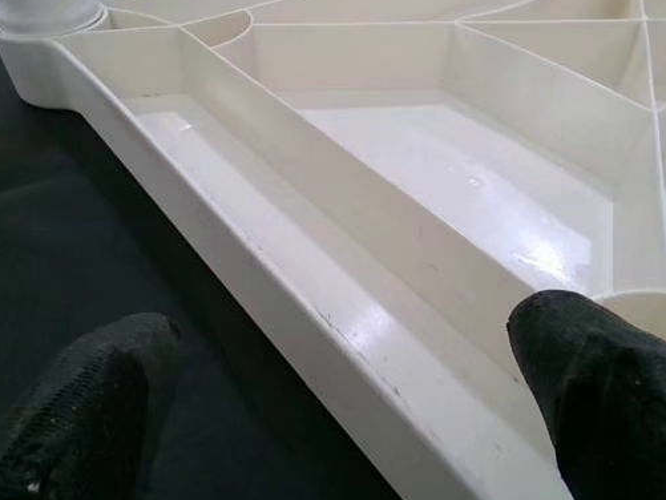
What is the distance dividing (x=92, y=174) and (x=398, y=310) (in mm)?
152

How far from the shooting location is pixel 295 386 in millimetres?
154

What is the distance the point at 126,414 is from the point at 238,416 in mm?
75

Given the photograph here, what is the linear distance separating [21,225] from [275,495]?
154 mm

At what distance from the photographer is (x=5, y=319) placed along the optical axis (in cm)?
17.6

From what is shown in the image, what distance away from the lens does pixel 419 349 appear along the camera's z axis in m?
0.15

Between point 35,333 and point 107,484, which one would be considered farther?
point 35,333

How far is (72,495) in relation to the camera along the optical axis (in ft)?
0.20

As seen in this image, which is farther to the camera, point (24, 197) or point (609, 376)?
point (24, 197)

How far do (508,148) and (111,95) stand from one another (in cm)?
16.1

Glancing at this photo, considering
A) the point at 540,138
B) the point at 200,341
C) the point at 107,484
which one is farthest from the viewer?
the point at 540,138

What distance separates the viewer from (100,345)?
78 millimetres

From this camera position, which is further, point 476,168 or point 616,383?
point 476,168

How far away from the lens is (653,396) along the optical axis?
0.07 metres

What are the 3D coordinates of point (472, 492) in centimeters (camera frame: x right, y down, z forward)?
(2.7, 4.6, 10.3)

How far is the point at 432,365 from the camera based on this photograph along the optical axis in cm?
14.9

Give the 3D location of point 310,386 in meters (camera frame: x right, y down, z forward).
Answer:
(-0.006, 0.037, 0.145)

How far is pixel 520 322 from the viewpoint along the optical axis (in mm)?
101

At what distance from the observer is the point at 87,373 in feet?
0.23

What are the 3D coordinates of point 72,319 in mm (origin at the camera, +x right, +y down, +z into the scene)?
(-88, 24, 176)

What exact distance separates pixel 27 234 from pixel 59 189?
2.8 cm

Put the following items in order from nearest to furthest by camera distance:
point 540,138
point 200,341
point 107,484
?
point 107,484 → point 200,341 → point 540,138
